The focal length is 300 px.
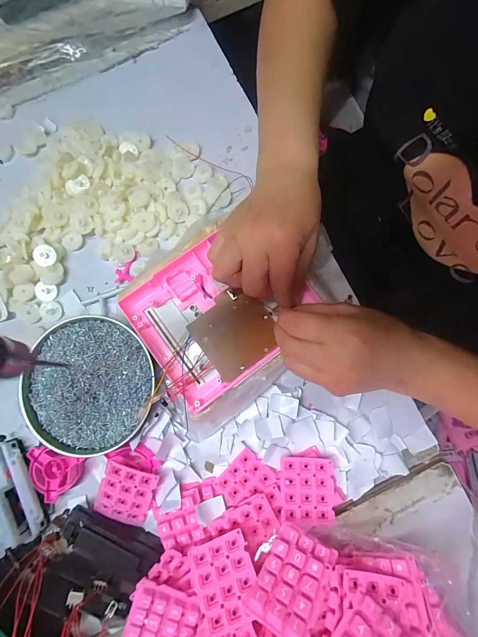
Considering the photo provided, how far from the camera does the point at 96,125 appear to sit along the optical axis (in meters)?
0.369

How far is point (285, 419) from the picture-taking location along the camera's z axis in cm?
31.2

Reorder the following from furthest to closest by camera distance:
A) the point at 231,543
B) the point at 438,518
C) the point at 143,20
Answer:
the point at 143,20 → the point at 438,518 → the point at 231,543

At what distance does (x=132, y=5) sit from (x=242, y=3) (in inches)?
6.06

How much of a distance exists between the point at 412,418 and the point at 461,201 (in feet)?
0.713

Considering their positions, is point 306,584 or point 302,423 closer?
point 306,584

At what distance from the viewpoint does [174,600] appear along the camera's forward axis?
25.5 cm

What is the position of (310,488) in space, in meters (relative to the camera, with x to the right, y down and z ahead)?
(0.069, 0.164, 0.292)

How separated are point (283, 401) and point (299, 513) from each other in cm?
10.3

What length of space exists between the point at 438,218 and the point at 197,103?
0.314m

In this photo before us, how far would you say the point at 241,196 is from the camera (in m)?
0.357

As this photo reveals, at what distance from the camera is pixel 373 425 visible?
0.314 meters

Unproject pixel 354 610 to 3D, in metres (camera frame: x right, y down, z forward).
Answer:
(0.086, 0.217, 0.224)

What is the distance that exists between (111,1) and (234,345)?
445 millimetres

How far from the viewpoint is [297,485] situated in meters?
0.292

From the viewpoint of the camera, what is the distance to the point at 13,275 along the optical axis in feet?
1.080

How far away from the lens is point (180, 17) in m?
0.374

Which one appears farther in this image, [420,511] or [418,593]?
[420,511]

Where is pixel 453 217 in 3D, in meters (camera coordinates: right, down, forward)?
(0.154, -0.073, 0.217)

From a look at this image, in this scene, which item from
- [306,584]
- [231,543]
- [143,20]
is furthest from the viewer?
[143,20]

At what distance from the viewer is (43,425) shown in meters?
0.306

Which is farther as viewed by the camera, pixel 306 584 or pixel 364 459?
pixel 364 459

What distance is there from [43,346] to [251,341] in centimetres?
21.5
